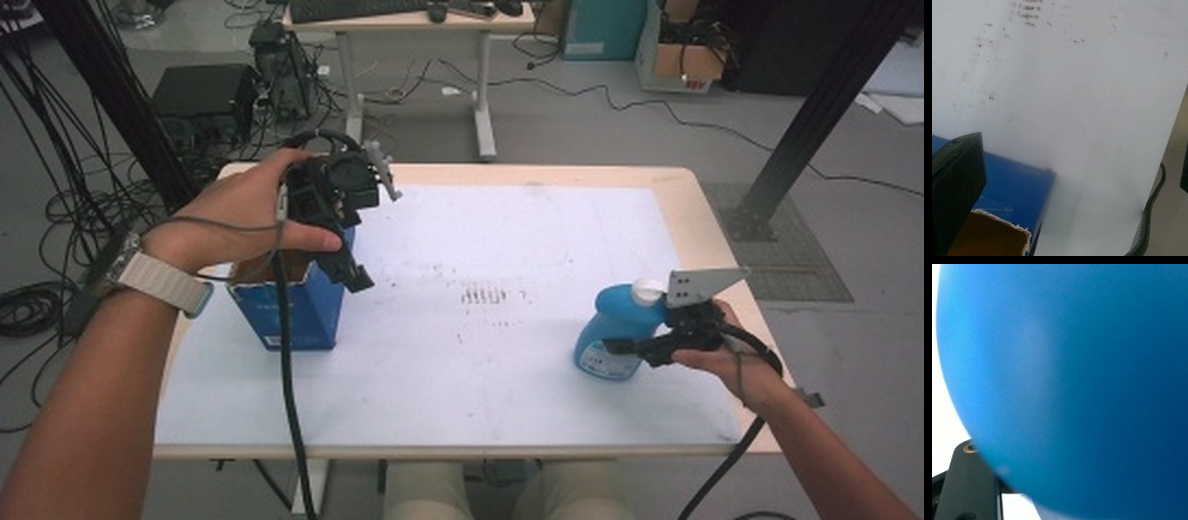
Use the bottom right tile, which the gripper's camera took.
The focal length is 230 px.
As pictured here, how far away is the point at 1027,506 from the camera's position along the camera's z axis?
16.6 cm

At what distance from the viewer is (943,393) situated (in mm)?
236

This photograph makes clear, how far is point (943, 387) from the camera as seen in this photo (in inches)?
9.49

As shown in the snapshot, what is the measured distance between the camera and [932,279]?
390mm

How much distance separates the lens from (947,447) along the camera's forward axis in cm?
19.8

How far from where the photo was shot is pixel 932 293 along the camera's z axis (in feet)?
1.196
